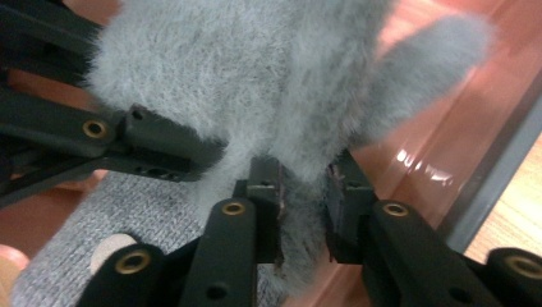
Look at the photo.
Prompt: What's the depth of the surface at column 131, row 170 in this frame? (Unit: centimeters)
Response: approx. 9.0 centimeters

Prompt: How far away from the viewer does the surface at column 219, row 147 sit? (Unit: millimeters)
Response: approx. 95 millimeters

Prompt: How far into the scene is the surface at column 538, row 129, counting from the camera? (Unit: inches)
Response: approx. 2.7 inches

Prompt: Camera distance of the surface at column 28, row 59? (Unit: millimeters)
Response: approx. 86 millimeters

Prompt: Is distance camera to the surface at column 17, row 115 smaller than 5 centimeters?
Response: no

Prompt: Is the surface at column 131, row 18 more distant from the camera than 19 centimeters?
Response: no

